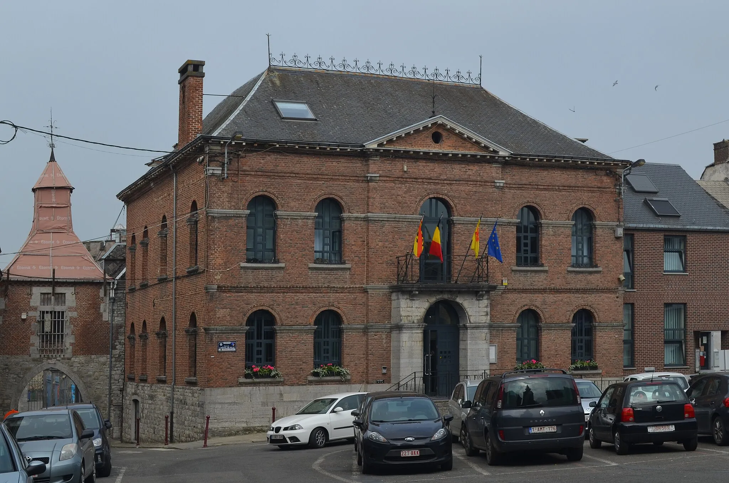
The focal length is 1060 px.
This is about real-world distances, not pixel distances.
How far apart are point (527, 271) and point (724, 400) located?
1448 cm

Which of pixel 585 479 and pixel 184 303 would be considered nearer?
pixel 585 479

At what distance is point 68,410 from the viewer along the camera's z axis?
18656mm

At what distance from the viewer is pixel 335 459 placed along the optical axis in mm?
22094

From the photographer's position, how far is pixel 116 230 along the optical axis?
5144 centimetres

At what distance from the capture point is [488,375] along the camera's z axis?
111 feet

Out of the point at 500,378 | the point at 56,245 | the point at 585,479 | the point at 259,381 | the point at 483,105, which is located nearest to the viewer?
the point at 585,479

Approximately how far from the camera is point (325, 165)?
107 feet

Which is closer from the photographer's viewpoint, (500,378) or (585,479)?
(585,479)

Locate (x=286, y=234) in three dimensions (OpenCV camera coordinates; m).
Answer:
(-2.38, -0.22, 32.19)

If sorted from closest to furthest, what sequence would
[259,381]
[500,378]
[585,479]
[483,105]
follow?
[585,479], [500,378], [259,381], [483,105]

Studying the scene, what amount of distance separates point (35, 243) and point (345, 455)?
88.7 feet

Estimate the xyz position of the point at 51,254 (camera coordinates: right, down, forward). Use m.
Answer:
(-13.38, 0.54, 45.09)

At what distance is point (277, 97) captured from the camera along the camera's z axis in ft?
113

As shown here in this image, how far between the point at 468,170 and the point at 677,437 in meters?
16.1

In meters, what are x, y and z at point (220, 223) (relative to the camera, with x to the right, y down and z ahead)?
(-4.30, -0.55, 31.55)

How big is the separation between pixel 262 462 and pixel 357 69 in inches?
729

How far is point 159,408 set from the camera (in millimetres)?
37000

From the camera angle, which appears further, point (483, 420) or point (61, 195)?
point (61, 195)

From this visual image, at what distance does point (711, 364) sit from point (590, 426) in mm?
19476

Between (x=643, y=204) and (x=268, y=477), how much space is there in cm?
2438

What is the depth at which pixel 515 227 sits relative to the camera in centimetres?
3472

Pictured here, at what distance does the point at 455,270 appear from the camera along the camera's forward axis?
111 feet
